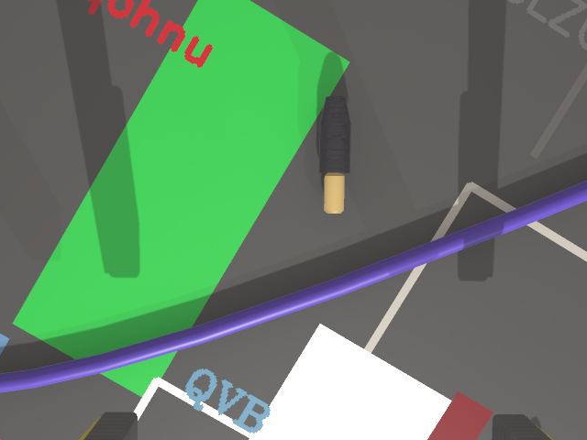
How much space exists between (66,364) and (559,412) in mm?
142

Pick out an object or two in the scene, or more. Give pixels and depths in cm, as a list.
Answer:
- plug (335, 151): 14.6 cm

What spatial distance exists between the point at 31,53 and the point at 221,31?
0.053m

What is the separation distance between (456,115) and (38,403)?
145mm

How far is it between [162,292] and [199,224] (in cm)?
2.2

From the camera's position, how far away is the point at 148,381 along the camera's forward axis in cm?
15.8

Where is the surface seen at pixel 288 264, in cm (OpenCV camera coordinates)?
(-0.1, 1.3, 15.7)

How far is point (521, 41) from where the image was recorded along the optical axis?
0.506 ft

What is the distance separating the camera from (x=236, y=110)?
0.153 metres

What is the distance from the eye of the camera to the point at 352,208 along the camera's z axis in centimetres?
15.6

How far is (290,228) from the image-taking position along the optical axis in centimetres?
15.6

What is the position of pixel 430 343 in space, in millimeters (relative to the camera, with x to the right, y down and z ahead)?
(40, 36, 160)

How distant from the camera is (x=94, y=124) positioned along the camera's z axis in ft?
0.500

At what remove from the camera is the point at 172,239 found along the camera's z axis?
15.5 cm

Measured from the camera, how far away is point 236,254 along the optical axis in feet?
0.513
